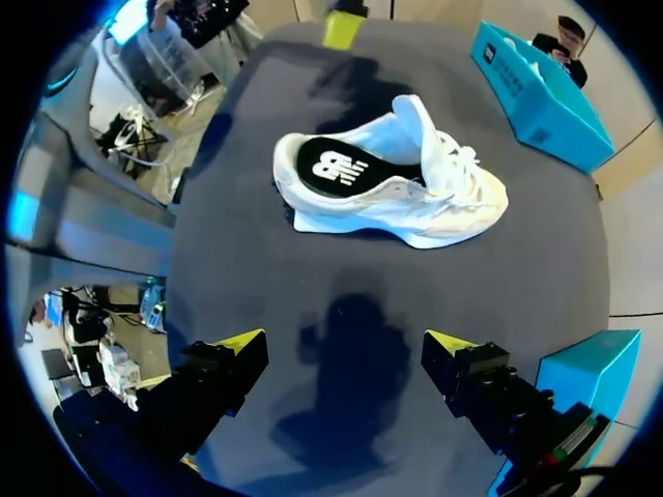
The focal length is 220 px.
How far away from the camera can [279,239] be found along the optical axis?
0.28 meters

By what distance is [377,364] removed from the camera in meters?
0.25

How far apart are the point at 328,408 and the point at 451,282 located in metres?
0.23

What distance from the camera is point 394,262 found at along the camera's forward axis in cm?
26.8

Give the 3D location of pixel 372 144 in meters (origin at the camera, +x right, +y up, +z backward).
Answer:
(0.028, 0.117, -0.209)

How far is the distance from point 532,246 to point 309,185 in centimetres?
34.7

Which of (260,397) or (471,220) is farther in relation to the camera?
(260,397)

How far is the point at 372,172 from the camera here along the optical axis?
21.8cm

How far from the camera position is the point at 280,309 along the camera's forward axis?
0.877ft

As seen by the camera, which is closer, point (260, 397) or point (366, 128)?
point (366, 128)

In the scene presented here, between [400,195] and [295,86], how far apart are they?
1.189 feet

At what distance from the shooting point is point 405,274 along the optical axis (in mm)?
265

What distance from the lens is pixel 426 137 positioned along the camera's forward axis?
13.1cm

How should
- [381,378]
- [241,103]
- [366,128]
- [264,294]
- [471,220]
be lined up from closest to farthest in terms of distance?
[366,128] → [471,220] → [381,378] → [264,294] → [241,103]

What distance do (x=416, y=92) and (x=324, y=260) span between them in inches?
14.17

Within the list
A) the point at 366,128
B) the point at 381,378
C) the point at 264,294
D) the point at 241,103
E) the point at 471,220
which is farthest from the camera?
the point at 241,103

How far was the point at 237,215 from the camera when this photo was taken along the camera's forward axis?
0.29 metres

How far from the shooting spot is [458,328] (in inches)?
9.75

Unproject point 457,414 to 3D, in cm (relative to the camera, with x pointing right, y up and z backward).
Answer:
(4.5, -6.4, -6.1)

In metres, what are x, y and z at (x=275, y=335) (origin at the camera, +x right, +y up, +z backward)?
(-0.093, -0.106, -0.262)

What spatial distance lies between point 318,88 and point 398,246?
34.0cm

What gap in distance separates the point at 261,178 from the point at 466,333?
369mm

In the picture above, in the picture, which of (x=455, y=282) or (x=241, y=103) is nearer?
(x=455, y=282)
